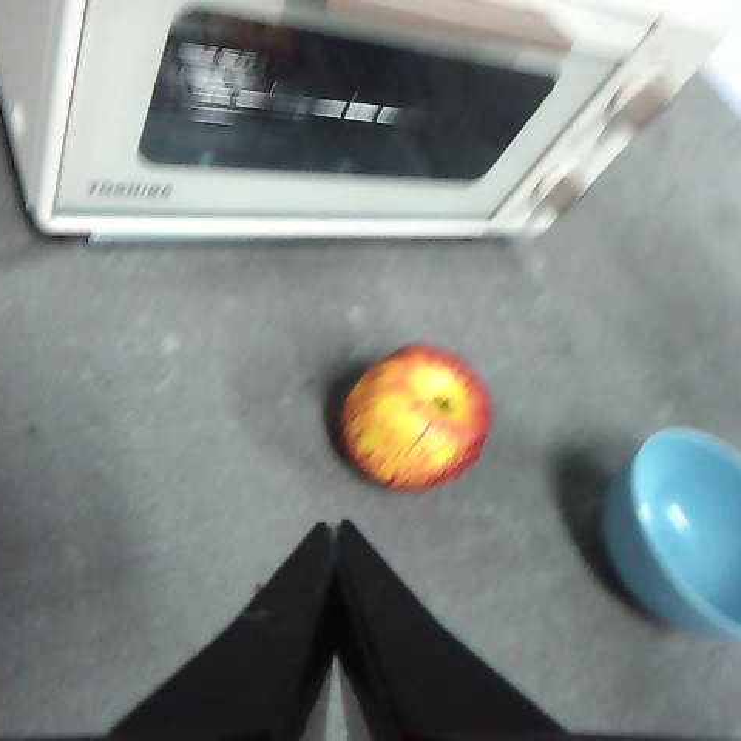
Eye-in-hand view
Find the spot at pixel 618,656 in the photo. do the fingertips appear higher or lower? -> Higher.
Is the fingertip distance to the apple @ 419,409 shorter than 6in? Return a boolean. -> False
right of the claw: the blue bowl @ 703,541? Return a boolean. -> True
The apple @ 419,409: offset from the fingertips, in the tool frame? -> Right 4.0cm / down 6.8cm / forward 21.2cm.
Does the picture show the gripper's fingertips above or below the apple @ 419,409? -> Below.
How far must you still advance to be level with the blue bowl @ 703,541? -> 27.3cm.
